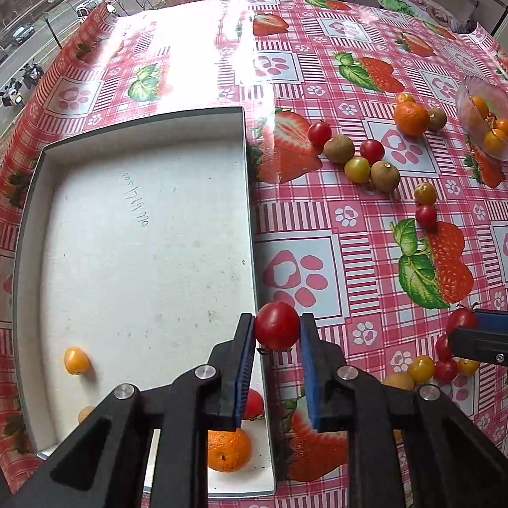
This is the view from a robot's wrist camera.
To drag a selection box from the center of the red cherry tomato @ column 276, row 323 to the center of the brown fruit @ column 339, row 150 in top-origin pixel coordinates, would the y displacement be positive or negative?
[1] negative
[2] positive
1
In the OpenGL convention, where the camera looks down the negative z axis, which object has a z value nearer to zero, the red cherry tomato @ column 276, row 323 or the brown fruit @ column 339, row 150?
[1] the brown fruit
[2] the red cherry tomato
2
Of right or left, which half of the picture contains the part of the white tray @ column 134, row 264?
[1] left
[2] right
1
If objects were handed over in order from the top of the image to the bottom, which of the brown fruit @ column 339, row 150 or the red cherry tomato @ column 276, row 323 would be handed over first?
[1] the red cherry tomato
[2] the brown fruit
2
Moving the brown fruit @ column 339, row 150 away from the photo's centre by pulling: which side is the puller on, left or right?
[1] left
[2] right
2
